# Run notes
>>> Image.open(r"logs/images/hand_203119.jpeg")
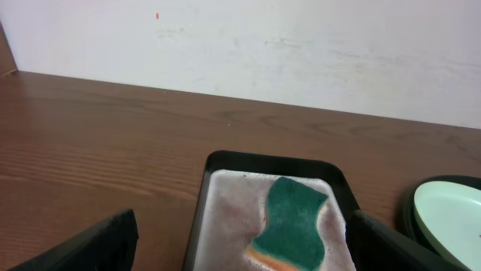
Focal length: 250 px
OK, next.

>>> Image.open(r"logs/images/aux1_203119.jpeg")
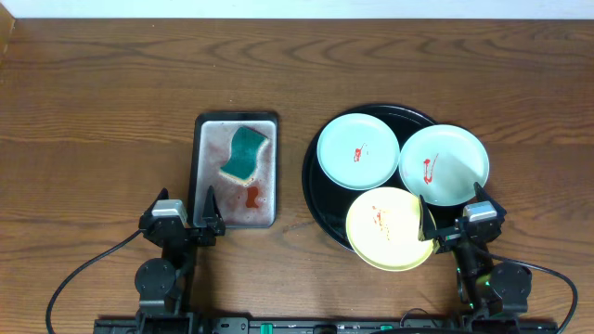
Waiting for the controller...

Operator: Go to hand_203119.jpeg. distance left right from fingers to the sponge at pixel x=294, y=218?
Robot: Just about 5.8 centimetres right.
